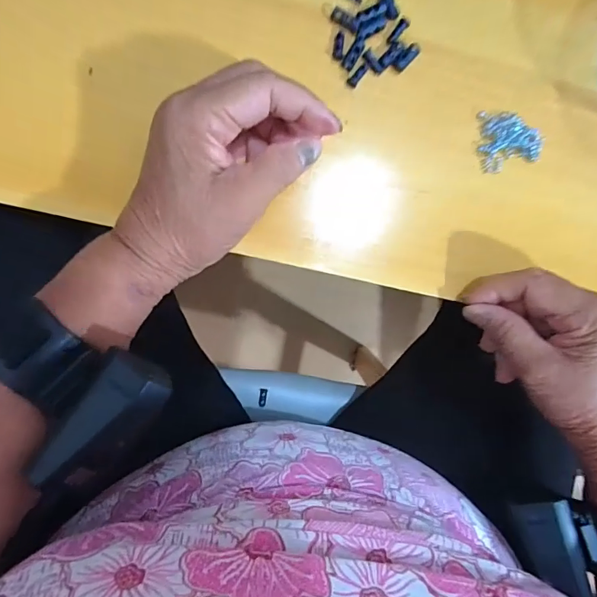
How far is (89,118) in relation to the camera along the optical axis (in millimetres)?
273

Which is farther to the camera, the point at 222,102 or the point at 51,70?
the point at 51,70

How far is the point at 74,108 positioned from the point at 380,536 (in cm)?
29.4

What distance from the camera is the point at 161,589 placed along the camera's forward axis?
0.160m

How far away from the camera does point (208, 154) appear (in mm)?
216

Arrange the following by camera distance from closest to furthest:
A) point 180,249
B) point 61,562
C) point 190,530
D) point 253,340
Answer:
1. point 61,562
2. point 190,530
3. point 180,249
4. point 253,340

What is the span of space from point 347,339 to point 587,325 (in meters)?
0.559

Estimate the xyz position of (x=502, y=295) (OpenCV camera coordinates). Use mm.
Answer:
(131, -2, 282)

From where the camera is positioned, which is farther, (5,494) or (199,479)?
(199,479)

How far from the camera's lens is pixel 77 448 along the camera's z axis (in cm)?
19.3

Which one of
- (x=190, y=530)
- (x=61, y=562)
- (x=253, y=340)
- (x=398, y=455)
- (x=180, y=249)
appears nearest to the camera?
(x=61, y=562)

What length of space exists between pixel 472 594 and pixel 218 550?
0.106 meters

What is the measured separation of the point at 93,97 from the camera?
0.271 m

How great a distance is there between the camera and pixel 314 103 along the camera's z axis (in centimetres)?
22.6

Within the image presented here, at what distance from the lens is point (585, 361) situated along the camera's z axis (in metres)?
0.250

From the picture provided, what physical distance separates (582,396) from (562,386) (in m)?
0.011

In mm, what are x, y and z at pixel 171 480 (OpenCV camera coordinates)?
(-76, 109, 263)

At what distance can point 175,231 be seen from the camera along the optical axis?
219 millimetres

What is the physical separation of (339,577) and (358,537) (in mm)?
30

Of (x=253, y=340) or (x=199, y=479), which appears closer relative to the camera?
(x=199, y=479)

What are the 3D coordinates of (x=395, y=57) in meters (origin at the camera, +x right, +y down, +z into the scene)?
(0.062, -0.155, 0.282)

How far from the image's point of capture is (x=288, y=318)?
78.8 centimetres

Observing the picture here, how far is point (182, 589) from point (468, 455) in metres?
0.251
